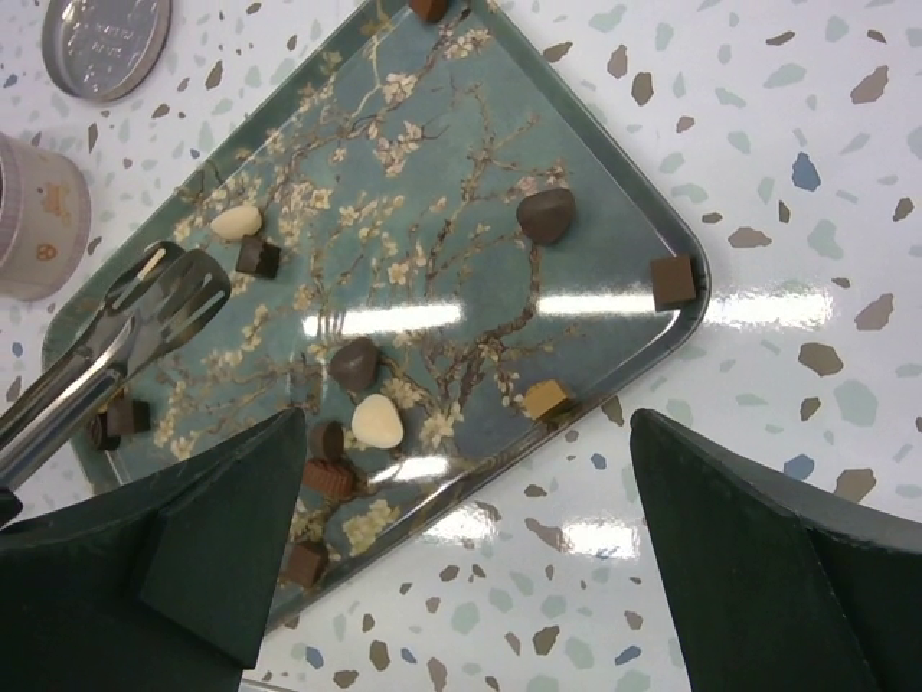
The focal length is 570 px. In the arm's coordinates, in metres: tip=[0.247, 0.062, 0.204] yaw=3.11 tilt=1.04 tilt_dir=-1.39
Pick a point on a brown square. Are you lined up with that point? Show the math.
Brown square: at (673, 277)
Where the gripper would land if lowered vertically: (585, 425)
Gap right in the image ≈ 0.052 m
Gap up in the image ≈ 0.077 m
Image right, in the arm's axes = (cos(yaw), sin(yaw)) = (cos(3.11), sin(3.11)) = (-1.000, 0.032)
Image up, in the arm's axes = (-sin(yaw), cos(yaw)) = (-0.032, -1.000)
Move = gap right × image right + gap up × image up = 0.052 × (-1.000, 0.032) + 0.077 × (-0.032, -1.000) = (-0.054, -0.075) m
Goal = tip + move = (0.247, 0.062) + (-0.054, -0.075) = (0.193, -0.013) m
Length of the move = √((-0.054)² + (-0.075)²) = 0.092 m
Lined up (within 0.02 m)? 0.092 ≥ 0.02, so no
